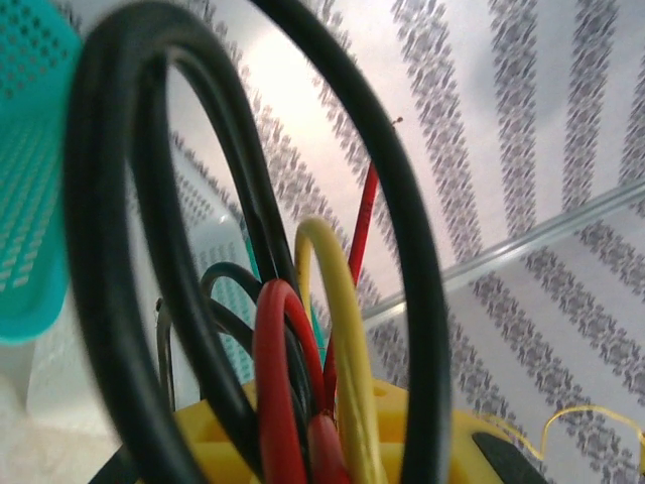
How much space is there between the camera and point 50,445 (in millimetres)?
288

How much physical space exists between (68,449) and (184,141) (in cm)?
40.3

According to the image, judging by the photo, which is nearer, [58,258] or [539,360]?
[58,258]

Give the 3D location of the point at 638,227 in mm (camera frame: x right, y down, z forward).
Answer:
(715, -40, 869)

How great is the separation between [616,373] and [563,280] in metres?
0.210

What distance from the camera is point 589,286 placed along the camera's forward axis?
84.4cm

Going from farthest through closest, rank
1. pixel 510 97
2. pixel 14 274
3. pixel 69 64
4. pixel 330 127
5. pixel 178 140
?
pixel 510 97
pixel 330 127
pixel 178 140
pixel 69 64
pixel 14 274

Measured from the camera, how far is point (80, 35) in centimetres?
43.8

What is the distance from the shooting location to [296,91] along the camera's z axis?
55.8 centimetres

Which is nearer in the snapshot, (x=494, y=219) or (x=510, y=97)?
(x=510, y=97)

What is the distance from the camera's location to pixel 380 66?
56.5 centimetres

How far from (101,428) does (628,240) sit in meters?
1.032

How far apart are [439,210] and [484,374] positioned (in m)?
0.361

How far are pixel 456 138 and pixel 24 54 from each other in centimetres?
61.5

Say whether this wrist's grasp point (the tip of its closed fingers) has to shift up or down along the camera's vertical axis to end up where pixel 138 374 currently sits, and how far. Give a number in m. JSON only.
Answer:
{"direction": "up", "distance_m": 0.019}

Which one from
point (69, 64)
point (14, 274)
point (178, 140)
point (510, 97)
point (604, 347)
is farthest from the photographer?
point (604, 347)

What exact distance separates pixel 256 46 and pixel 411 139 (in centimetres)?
30.1

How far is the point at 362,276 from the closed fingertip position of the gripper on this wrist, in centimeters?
81.9

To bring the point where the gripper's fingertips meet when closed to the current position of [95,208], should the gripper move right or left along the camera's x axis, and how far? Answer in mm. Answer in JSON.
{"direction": "left", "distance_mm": 26}

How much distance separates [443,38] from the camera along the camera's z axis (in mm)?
561

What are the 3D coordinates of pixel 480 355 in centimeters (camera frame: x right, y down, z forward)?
(35.8, 23.9, 85.8)

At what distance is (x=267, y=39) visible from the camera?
1.635 ft

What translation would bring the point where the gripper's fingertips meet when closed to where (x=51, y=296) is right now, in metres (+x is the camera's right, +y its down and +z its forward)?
(-0.148, -0.006, 0.125)

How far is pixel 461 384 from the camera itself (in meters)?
0.842

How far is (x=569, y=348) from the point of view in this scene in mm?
796

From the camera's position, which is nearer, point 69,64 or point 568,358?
point 69,64

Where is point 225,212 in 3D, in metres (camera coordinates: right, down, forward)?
(-0.134, -0.049, 0.590)
